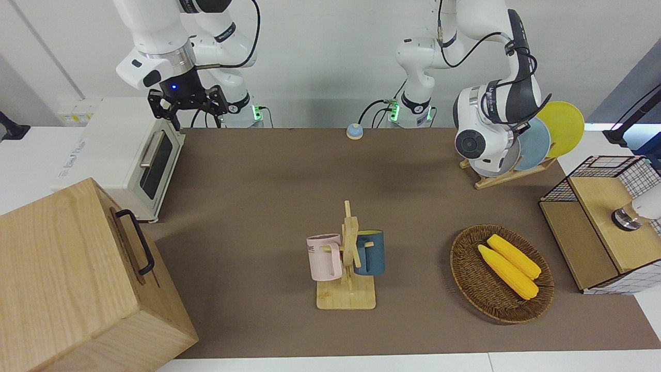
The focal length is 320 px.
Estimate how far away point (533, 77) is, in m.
0.69
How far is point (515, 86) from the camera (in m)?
0.68
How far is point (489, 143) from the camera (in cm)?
72.6
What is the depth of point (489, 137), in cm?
72.4
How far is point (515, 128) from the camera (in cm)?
87.1
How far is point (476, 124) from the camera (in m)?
0.73
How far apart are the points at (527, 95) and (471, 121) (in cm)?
11.9
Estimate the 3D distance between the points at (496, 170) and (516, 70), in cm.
26.7
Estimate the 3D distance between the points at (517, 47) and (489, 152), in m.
0.23
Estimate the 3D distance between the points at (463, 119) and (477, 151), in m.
0.09
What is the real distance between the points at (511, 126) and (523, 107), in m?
0.20
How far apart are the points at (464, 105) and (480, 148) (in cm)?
11.3
